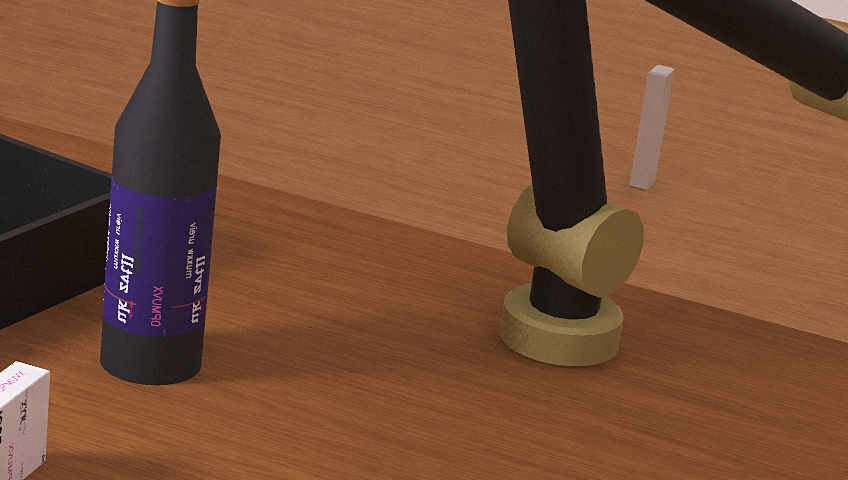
Can you tell if the spot at pixel [598, 328] is more than 0.71 meters away from the camera? -> Yes.
Need depth of the spot at pixel [520, 234] from the camera. Round it. -> 1.6 meters.
How far off is the spot at pixel [500, 224] from whoever took this picture? Round it. -> 4.2 meters.
Check whether the spot at pixel [308, 91] lies at a greater depth than the spot at pixel [626, 214]. -> Yes.
Determine whether the spot at pixel [40, 287] is located at a distance greater than 1 meter from the camera. -> Yes.
I need the actual distance from the spot at pixel [308, 91] to the spot at pixel [617, 268], not the on-screen one. Round it. -> 3.2 meters.
What depth does the camera see the spot at pixel [617, 268] at? Round it. -> 1.6 meters.
